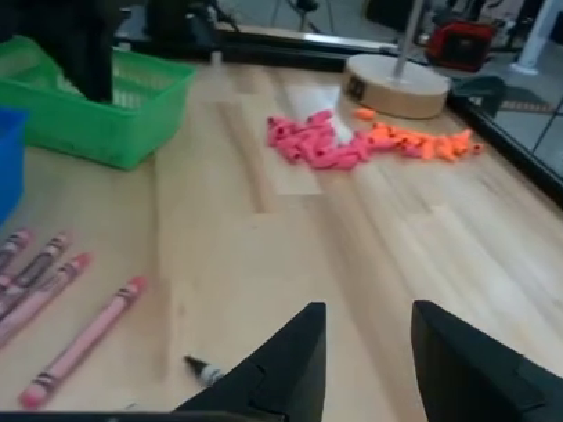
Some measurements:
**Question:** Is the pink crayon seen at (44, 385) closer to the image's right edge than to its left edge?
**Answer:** no

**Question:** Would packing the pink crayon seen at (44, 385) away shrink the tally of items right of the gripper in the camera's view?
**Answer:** no

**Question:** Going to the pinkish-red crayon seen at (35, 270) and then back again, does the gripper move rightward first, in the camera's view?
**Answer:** no

